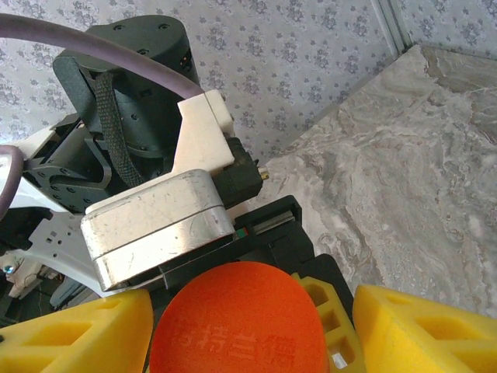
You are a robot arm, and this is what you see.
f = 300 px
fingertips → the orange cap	1.0 cm
